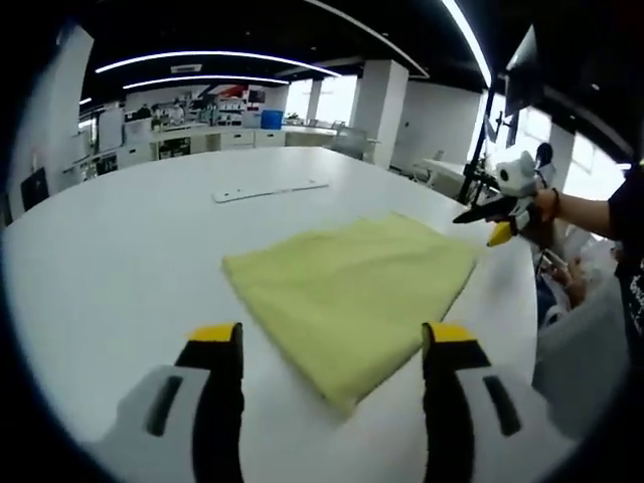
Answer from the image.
closer one (the point at (284, 395), the point at (232, 214)) - The point at (284, 395)
measured distance the point at (232, 214) to the point at (284, 395) - 12.2 inches
the point at (205, 177) camera depth - 19.9 inches
the point at (502, 326) depth from viewpoint - 8.0 inches
depth reading for the point at (250, 194) - 17.0 inches
depth of the point at (450, 108) - 138.7 inches
the point at (451, 108)–the point at (502, 326) distance - 199.9 inches
